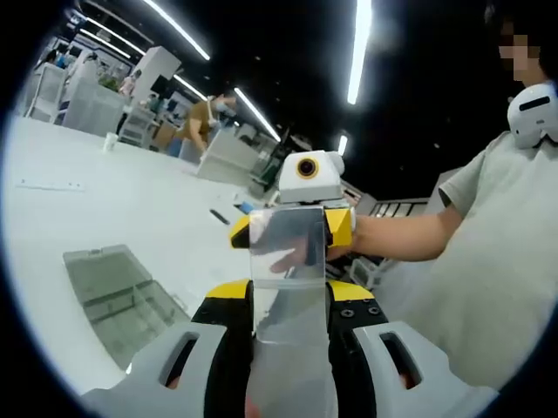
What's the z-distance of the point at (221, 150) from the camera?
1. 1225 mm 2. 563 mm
1. 1225 mm
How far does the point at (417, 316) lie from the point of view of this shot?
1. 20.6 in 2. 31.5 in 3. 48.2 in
3. 48.2 in
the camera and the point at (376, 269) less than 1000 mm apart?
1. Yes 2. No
2. No
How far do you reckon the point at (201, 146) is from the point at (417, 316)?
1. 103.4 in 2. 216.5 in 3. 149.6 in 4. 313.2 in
1. 103.4 in
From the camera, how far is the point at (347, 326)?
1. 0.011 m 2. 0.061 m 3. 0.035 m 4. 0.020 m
2. 0.061 m
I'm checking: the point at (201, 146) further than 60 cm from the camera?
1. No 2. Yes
2. Yes
